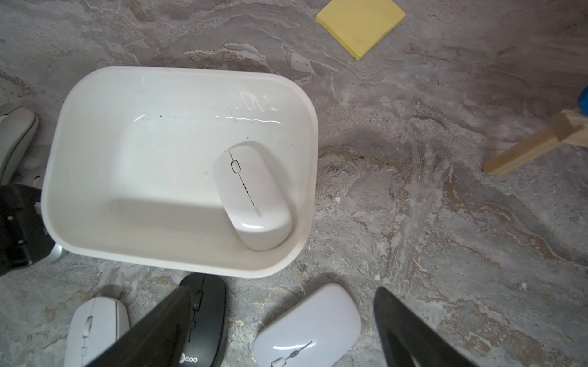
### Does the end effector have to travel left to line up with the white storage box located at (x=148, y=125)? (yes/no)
yes

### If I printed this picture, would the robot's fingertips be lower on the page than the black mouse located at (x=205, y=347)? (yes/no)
no

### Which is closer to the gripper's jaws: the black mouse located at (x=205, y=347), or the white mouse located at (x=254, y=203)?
the white mouse

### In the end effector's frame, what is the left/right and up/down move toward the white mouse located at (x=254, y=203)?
left 1.2 inches and down 1.0 inches

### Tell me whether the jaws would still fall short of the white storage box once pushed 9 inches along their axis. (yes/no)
no

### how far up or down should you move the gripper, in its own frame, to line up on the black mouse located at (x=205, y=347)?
down 5.2 inches

